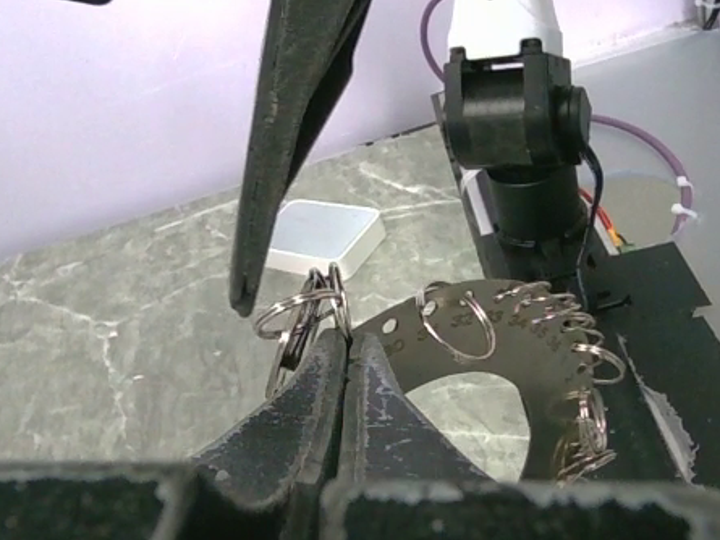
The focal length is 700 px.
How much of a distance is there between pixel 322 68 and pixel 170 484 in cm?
10.2

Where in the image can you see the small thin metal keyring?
(300, 320)

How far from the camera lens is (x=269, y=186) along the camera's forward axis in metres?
0.129

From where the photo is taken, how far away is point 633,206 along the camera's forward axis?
51.5 centimetres

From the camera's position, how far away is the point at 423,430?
0.298ft

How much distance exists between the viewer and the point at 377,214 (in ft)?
1.908

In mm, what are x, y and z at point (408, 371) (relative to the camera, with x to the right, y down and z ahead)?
(12, 24, 165)

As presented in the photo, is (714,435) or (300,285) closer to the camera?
(714,435)

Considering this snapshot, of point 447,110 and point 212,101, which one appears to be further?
point 212,101

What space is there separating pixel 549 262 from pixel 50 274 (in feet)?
1.676

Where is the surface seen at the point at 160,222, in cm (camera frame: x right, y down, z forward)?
(-20.8, -5.0, 73.6)

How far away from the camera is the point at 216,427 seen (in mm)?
480

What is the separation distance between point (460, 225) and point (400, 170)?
121 millimetres

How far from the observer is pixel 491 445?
398 millimetres

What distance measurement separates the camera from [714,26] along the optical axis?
2.239ft

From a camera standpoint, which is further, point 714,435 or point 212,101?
point 212,101

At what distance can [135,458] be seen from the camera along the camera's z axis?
0.482 metres

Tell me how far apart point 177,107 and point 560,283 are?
1.564 feet
